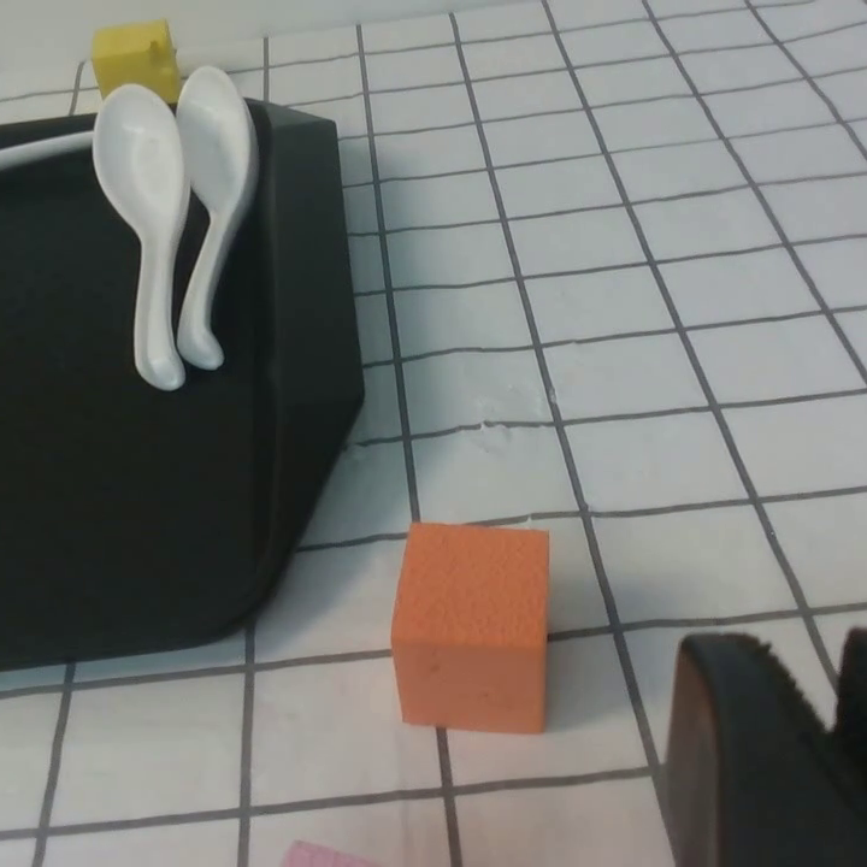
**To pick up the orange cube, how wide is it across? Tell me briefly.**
3.2 cm wide.

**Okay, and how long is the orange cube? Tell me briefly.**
I'd put the orange cube at 4.7 cm.

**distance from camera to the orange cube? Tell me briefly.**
Approximately 22.8 cm.

